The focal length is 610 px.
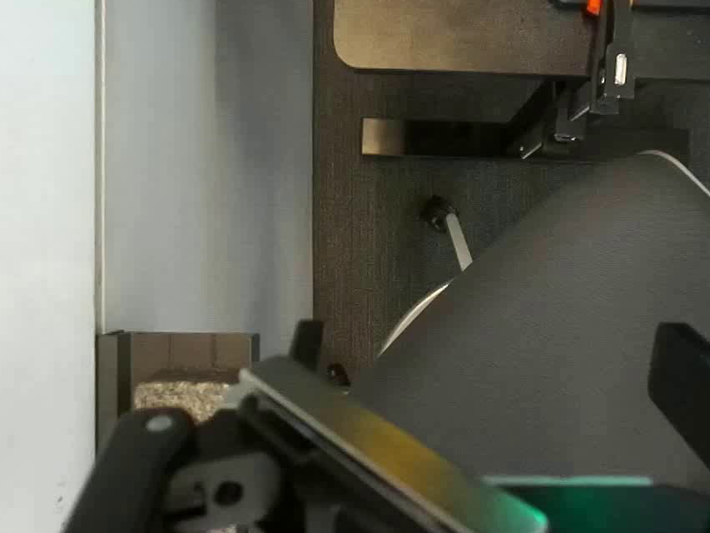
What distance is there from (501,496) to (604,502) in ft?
0.071

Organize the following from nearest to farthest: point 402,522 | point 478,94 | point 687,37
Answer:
point 402,522 → point 687,37 → point 478,94

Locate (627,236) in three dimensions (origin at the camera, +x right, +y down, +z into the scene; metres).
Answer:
(0.209, -0.023, 0.461)

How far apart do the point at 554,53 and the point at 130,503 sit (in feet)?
1.341

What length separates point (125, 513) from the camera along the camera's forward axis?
85 millimetres

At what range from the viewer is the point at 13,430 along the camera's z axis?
0.927 ft

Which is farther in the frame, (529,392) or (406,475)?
(529,392)

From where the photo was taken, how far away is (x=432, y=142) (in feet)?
4.138

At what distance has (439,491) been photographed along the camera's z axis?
0.271 feet

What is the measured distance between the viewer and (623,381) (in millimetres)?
465

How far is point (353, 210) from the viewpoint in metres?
1.308

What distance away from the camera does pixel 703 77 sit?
0.422 meters

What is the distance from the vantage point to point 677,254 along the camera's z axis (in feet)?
1.496

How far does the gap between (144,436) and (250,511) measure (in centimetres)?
2.7

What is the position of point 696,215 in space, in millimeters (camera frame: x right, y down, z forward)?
(260, -39, 456)

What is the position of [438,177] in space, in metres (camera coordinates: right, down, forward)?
(0.178, -0.189, 1.292)

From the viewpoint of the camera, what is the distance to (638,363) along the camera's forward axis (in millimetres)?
463

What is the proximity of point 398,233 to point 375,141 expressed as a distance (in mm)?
199

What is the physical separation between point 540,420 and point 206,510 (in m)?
0.409

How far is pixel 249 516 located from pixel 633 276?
16.54 inches

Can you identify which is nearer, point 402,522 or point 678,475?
point 402,522

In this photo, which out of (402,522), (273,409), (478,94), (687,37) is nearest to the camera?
(402,522)
